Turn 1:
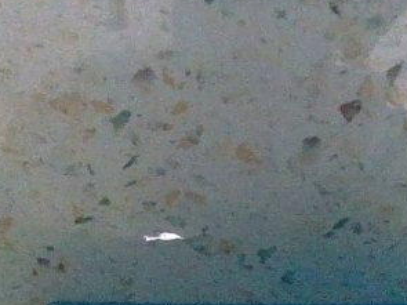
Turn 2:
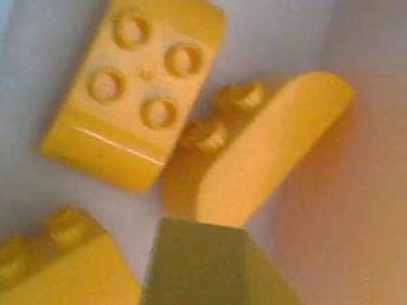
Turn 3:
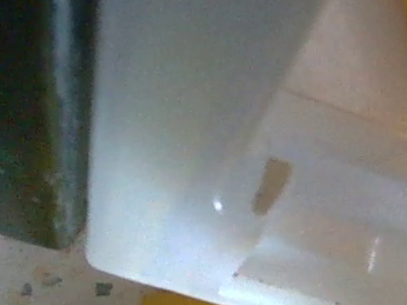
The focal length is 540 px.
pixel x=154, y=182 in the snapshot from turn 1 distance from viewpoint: 7.7 cm
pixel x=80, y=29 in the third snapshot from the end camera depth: 6.9 cm
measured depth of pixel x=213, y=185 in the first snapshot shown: 7.6 cm
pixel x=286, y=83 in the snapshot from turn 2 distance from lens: 15.0 cm
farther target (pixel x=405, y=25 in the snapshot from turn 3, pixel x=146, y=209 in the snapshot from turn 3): Pixel x=405, y=25 in the snapshot from turn 3
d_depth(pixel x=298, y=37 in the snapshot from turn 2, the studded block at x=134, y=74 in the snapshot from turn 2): 4.1 cm
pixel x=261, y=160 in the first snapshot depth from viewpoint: 7.4 cm
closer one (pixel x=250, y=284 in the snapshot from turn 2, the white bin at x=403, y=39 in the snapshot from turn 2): Pixel x=250, y=284 in the snapshot from turn 2
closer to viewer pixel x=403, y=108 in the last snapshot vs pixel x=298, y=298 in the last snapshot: Pixel x=298, y=298 in the last snapshot
